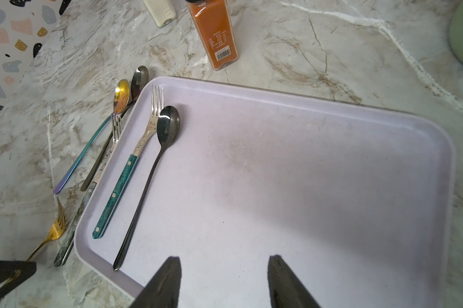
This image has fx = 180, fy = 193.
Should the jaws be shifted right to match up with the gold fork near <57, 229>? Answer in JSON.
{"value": false}
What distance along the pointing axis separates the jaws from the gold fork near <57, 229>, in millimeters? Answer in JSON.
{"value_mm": 138}
